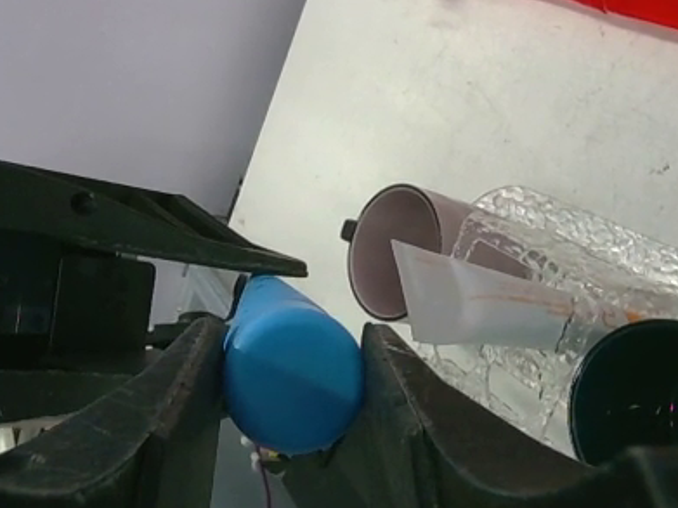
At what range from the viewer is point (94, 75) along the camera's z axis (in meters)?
0.73

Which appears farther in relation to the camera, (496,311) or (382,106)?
(382,106)

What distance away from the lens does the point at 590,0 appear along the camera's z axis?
412mm

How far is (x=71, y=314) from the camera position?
257mm

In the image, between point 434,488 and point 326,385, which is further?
point 326,385

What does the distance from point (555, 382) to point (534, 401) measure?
31mm

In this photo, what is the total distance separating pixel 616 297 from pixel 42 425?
0.25 meters

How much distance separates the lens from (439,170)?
1.790 ft

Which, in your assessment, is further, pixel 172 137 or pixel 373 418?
pixel 172 137

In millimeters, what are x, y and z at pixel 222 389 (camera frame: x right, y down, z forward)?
(-23, 26, 132)

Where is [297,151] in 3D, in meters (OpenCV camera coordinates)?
(-0.045, -0.109, 0.723)

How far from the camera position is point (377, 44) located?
634 millimetres

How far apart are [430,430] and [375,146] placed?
1.790 feet

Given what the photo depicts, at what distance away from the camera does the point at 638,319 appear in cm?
32.0

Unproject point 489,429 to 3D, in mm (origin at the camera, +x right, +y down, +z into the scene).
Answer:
(19, 22, 87)

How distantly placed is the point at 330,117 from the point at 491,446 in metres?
0.62

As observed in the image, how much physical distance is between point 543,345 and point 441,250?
9.0cm

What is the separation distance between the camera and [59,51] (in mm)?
699

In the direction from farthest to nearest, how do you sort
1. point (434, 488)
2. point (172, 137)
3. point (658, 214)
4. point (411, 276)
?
point (172, 137) > point (658, 214) > point (411, 276) > point (434, 488)

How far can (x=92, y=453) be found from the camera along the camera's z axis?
7.4 centimetres

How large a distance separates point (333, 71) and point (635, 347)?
1.479 feet

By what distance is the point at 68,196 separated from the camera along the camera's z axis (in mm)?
226

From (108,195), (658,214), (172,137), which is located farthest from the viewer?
(172,137)
